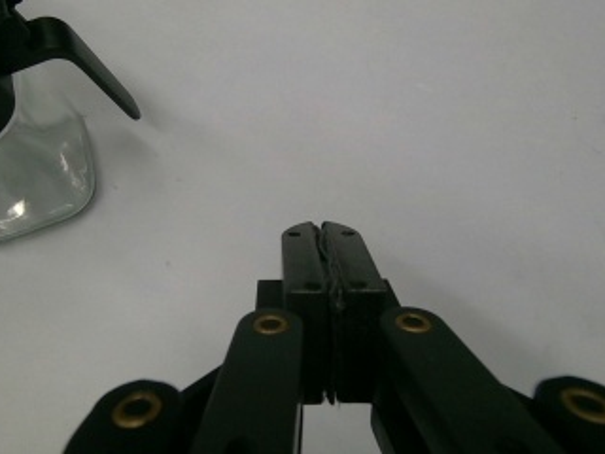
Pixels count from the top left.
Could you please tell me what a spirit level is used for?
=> Checking whether a surface is level.
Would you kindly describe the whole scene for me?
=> A black robotic gripper with brass-coloured rings at its joints reaches in from the bottom, over a plain, pale grey surface. At the upper left, a clear, glass-like object with a black spout or handle-like part is partly in view. The rest of the surface looks mostly empty.
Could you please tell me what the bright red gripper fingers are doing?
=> The gripper fingers are black, and closed together.
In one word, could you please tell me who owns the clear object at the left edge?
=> Unknown
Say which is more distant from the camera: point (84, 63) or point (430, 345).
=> Point (84, 63), I'd say.
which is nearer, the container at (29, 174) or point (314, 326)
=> Point (314, 326), by the look of it.
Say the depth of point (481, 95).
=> Maybe 22.2 cm.
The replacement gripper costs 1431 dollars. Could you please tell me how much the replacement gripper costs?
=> The replacement gripper costs 1431 dollars.
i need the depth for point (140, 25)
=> Somewhere near 25.2 cm.
